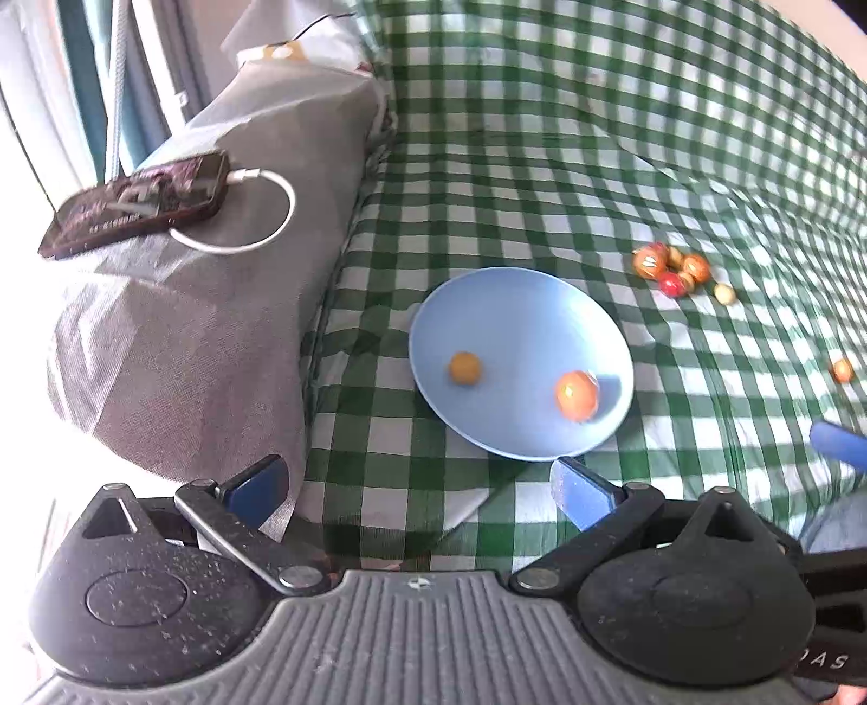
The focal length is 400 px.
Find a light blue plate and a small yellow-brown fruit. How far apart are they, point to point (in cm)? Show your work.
Light blue plate: pixel (519, 303), depth ≈ 37.6 cm
Small yellow-brown fruit: pixel (464, 367), depth ≈ 32.3 cm
Difference across the image ≈ 8.5 cm
Depth difference = 37.6 - 32.3 = 5.3 cm
Distance = √(difference across the image² + depth difference²) = √(8.5² + 5.3²) = 10.0 cm
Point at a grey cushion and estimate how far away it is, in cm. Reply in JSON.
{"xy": [216, 282], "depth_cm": 21.7}
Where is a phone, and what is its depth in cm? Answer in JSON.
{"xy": [135, 203], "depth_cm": 20.9}
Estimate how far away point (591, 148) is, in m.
0.531
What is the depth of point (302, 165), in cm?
30.7
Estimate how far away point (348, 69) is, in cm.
42.5
